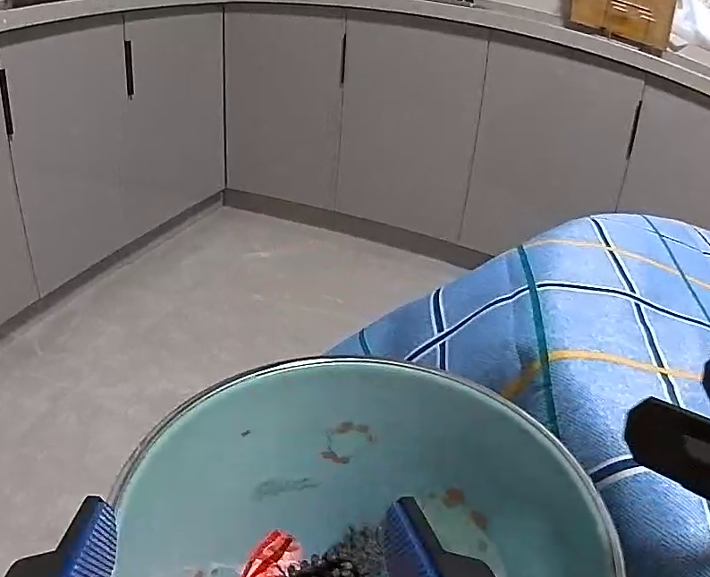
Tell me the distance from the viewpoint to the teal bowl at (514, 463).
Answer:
26.9 cm.
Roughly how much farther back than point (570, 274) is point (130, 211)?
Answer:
105.6 cm.
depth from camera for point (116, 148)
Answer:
131.3 cm.
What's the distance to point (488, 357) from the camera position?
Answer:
34.4 cm.
